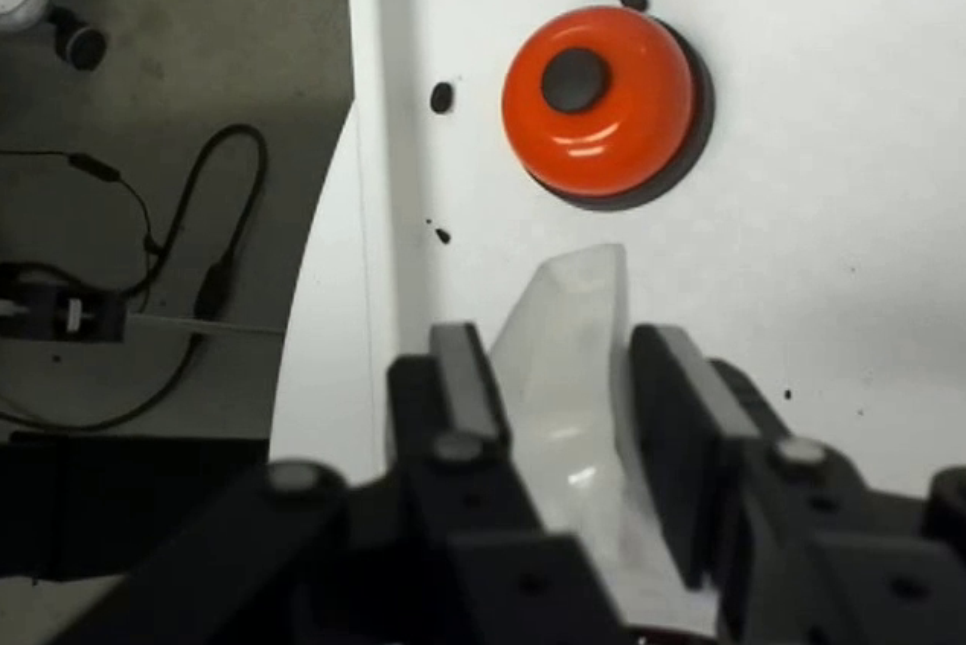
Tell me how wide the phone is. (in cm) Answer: not in the image
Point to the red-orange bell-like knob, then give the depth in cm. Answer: (602, 105), 36.8 cm
